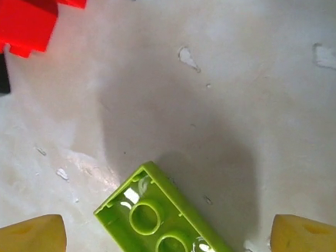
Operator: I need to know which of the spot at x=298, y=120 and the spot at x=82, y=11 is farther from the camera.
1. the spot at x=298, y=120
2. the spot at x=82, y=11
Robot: 2
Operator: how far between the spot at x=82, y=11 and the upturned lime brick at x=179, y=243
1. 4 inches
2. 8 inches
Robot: 1
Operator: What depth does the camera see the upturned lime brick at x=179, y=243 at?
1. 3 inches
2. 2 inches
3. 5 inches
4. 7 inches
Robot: 3
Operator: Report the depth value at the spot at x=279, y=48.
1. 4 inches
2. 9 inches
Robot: 1
